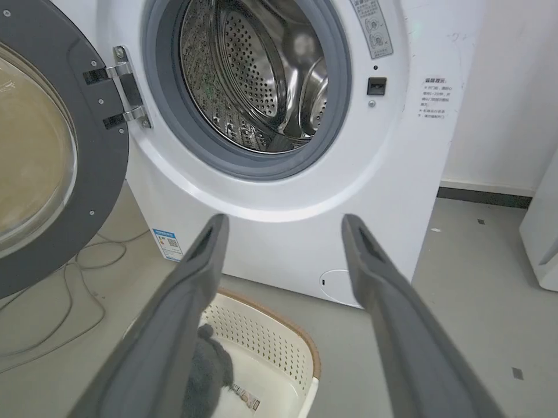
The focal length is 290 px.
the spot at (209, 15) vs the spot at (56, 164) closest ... The spot at (56, 164)
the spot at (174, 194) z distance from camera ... 61 cm
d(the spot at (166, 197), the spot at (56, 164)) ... 22 cm
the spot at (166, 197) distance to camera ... 62 cm
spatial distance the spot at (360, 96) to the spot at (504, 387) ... 57 cm
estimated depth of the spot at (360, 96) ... 37 cm
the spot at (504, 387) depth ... 49 cm
